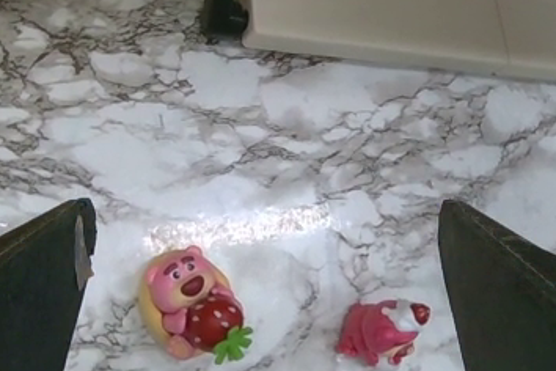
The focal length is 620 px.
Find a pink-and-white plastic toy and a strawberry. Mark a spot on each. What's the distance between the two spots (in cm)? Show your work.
Pink-and-white plastic toy: at (377, 330), depth ≈ 37.1 cm
Strawberry: at (214, 330), depth ≈ 32.3 cm
Offset in the image plane ≈ 9.4 cm
Depth offset = 37.1 − 32.3 = 4.8 cm
Total distance = √(offset in the image plane² + depth offset²) = √(9.4² + 4.8²) = 10.6 cm
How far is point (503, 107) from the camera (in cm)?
53.3
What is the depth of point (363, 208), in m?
0.445
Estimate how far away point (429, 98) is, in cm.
50.0
